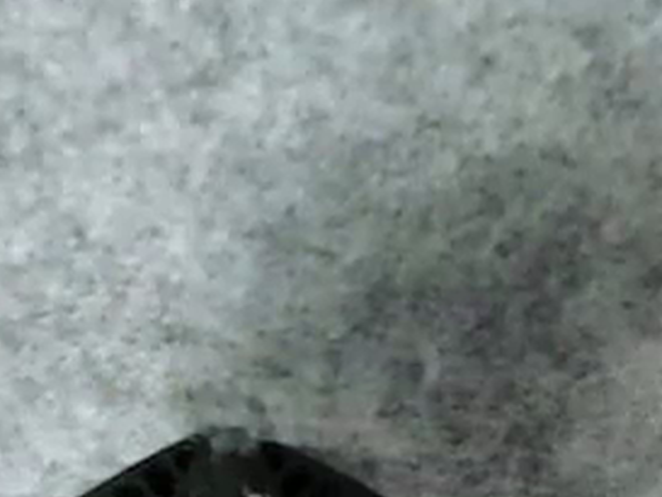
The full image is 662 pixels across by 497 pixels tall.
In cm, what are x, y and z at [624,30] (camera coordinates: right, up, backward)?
(3.1, 2.3, -11.7)

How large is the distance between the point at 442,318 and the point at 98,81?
49 millimetres

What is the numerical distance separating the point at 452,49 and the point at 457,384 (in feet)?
0.142

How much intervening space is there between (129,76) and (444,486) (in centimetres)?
6.8

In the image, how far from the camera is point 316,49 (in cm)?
11.5

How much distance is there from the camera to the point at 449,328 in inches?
5.26

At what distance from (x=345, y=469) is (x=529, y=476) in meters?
0.024

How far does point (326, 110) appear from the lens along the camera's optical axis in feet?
0.389

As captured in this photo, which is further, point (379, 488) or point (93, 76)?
point (379, 488)

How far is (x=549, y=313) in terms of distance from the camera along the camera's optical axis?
5.26 inches

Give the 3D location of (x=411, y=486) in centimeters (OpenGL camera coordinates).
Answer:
(1.1, -3.1, -14.5)

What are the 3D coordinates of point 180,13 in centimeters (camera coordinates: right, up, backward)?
(-1.5, 2.4, -11.2)

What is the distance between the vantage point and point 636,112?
122 mm

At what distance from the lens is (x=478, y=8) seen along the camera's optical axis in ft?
0.377

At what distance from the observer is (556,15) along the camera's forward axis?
0.380 feet

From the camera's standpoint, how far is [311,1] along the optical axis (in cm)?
11.3

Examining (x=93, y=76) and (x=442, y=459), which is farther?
(x=442, y=459)

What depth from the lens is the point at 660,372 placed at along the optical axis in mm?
139
